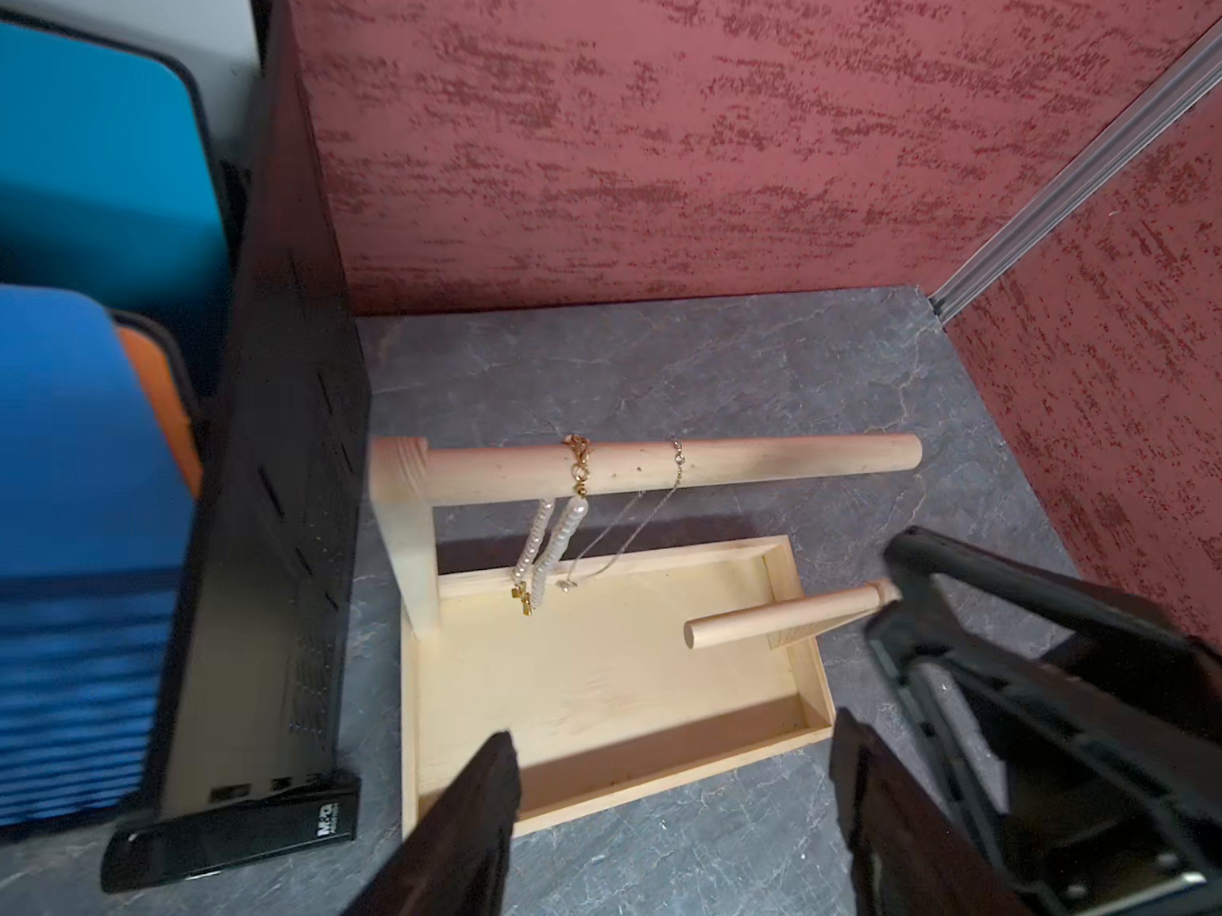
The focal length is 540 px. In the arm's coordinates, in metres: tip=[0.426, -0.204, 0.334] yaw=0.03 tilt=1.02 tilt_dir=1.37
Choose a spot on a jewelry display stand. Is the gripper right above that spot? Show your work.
Jewelry display stand: at (631, 713)
Where the gripper would land: (511, 768)
Error right in the image ≈ 0.081 m
Error up in the image ≈ 0.033 m
Image right, in the arm's axes = (cos(yaw), sin(yaw)) = (cos(0.03), sin(0.03)) = (1.000, 0.030)
Image up, in the arm's axes = (-sin(yaw), cos(yaw)) = (-0.030, 1.000)
Move = error right × image right + error up × image up = 0.081 × (1.000, 0.030) + 0.033 × (-0.030, 1.000) = (0.080, 0.035) m
Goal = tip + move = (0.426, -0.204) + (0.080, 0.035) = (0.506, -0.169) m
Length of the move = √(0.080² + 0.035²) = 0.087 m
Lined up (within 0.02 m)? 0.087 ≥ 0.02, so no
